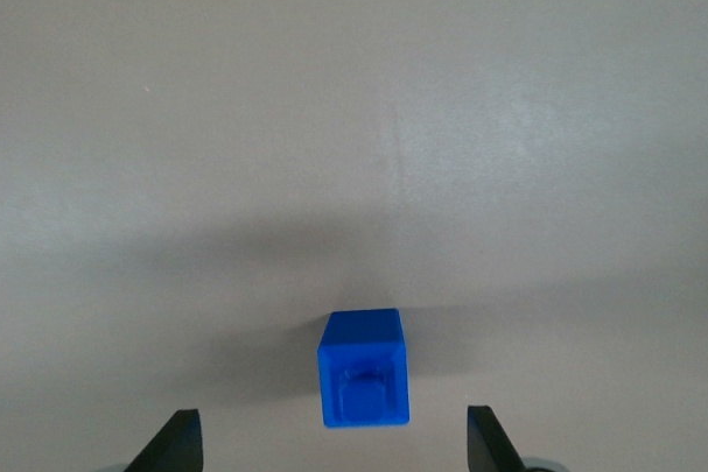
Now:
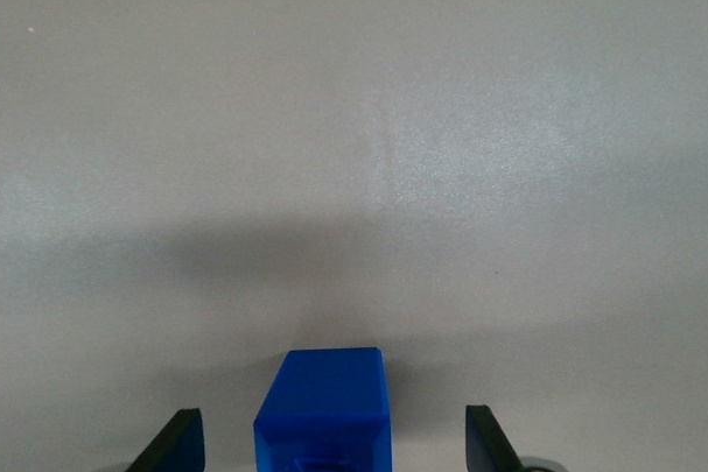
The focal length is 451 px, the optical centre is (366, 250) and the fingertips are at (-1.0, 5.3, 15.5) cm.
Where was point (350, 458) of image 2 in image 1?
[380, 370]
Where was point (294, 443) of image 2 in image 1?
[344, 360]
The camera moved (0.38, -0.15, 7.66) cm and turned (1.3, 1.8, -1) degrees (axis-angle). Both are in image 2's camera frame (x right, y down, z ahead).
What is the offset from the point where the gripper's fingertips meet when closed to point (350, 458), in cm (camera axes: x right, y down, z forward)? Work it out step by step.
Match in image 1: (380, 370)
Lens distortion: small
Without the rotation = (380, 370) rotated by (-1.3, -1.8, 1) degrees = (364, 381)
Shift in y = 381 − 458 = -77 px
Pixels from centre = 381 − 250 = 131 px
Depth = (focal length × move down − pixels from centre × move ahead) / shift = (451 × (-0.15) − 131 × 7.66) / (-77) = (-67.65 − 1003.46) / (-77) = -1071.11 / (-77) = 13.9 cm
Right of the camera = (x − centre x) × depth / focal length = (350 − 366) × 13.9 / 451 = -0.5 cm
Down from the camera = (y − centre y) × depth / focal length = (458 − 250) × 13.9 / 451 = 6.4 cm
Offset = (right, down, depth) − fingertips = (-0.5, 6.4, 13.9) − (-1.0, 5.3, 15.5) = (0.5, 1.1, -1.6) cm
Between the fingers? yes
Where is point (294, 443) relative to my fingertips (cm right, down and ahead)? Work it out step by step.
Match in image 1: (344, 360)
Lens distortion: small
Without the rotation = (344, 360) rotated by (-1.3, -1.8, 1) degrees = (328, 371)
Shift in y = 371 − 443 = -72 px
Pixels from centre = 371 − 250 = 121 px
Depth = (focal length × move down − pixels from centre × move ahead) / shift = (451 × (-0.15) − 121 × 7.66) / (-72) = (-67.65 − 926.86) / (-72) = -994.51 / (-72) = 13.8 cm
Right of the camera = (x − centre x) × depth / focal length = (294 − 366) × 13.8 / 451 = -2.2 cm
Down from the camera = (y − centre y) × depth / focal length = (443 − 250) × 13.8 / 451 = 5.9 cm
Offset = (right, down, depth) − fingertips = (-2.2, 5.9, 13.8) − (-1.0, 5.3, 15.5) = (-1.2, 0.6, -1.7) cm
Between the fingers? yes
